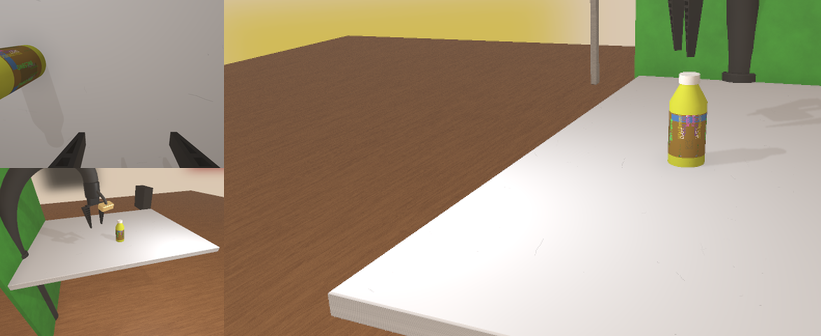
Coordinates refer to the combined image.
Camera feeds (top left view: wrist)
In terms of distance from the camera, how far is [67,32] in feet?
0.764

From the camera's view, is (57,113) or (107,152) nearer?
(57,113)

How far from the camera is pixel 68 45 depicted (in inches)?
9.40

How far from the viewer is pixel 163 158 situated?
0.301 m

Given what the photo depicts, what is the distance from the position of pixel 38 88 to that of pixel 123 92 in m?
0.144

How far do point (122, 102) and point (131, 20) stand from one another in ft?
0.426

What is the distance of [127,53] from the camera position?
23.9 cm

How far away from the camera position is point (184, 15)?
22.0 centimetres

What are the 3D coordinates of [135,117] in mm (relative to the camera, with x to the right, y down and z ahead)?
(41, 59, 274)

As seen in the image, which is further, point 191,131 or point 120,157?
point 120,157

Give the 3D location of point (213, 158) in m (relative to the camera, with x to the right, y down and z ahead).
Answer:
(0.192, 0.141, 0.296)

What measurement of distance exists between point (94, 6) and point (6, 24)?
0.441 feet

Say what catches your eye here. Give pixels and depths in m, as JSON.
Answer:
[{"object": "bottle", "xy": [17, 68], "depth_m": 0.179}]

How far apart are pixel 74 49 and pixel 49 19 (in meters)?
0.055

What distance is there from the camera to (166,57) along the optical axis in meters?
0.239

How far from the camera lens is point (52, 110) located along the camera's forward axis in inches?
10.86

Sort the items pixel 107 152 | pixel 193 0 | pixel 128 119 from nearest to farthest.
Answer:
1. pixel 193 0
2. pixel 128 119
3. pixel 107 152

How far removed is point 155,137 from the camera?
28.6 cm
